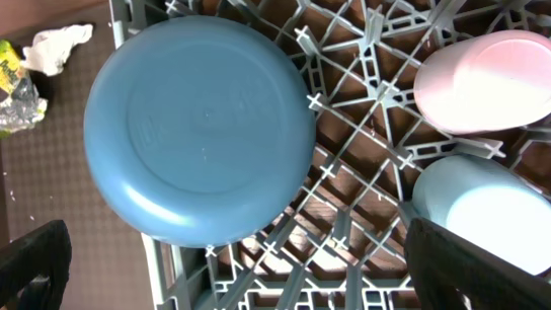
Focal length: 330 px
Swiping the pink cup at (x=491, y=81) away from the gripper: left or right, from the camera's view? right
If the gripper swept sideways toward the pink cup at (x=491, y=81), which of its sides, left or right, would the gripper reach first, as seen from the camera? left
